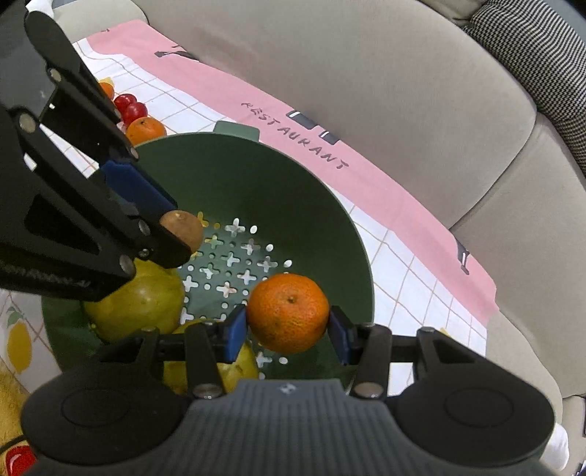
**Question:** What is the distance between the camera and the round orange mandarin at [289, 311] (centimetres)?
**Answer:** About 12.8 cm.

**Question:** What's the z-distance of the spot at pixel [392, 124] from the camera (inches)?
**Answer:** About 13.9 in.

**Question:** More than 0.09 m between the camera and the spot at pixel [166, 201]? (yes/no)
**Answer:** Yes.

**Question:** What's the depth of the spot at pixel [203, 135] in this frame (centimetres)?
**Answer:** About 17.1 cm.

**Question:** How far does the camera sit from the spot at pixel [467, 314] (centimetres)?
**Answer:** About 31.5 cm.

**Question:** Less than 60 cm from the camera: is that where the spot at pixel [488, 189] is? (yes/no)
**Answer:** Yes.

